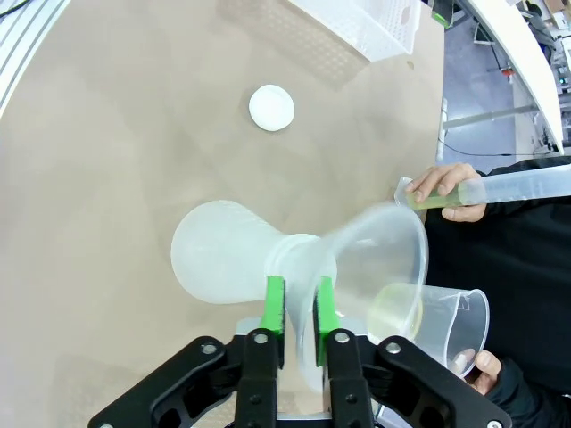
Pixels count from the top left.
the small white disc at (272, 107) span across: 56mm
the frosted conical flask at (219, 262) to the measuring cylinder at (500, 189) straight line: 328mm
